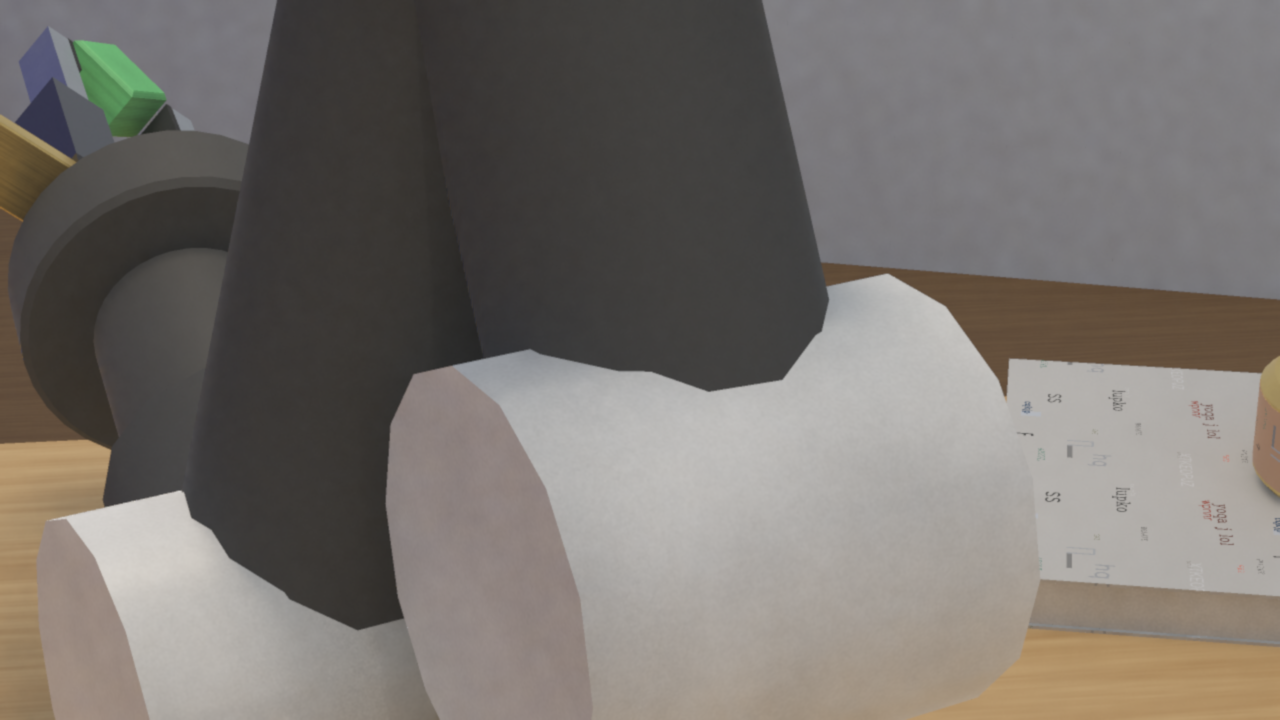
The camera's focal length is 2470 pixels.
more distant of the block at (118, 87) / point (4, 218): point (4, 218)
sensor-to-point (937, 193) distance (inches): 112.1
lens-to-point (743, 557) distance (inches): 16.0
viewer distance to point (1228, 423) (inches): 32.1
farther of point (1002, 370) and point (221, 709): point (1002, 370)
